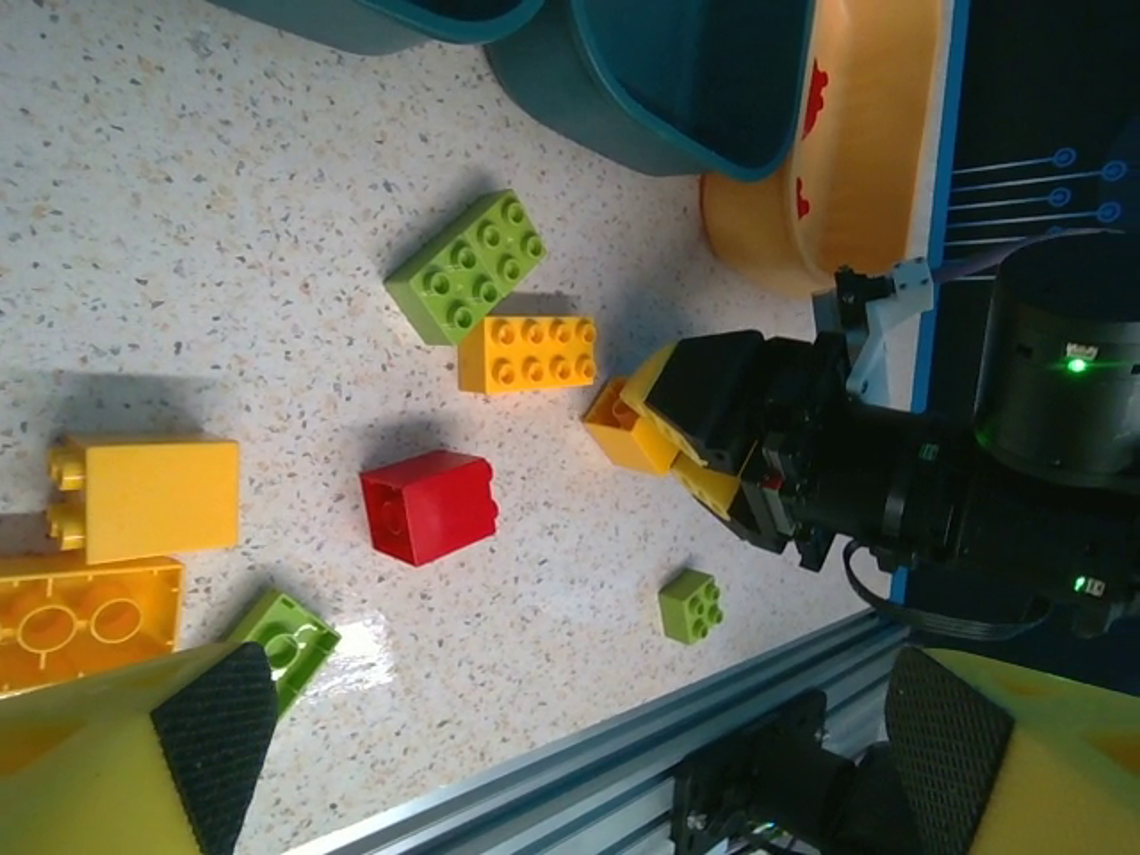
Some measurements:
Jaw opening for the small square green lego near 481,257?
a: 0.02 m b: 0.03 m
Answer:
b
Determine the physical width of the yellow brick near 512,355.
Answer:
0.03 m
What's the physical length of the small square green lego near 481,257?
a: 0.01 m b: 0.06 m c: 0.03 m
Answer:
b
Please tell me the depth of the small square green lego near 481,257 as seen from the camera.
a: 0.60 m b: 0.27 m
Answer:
b
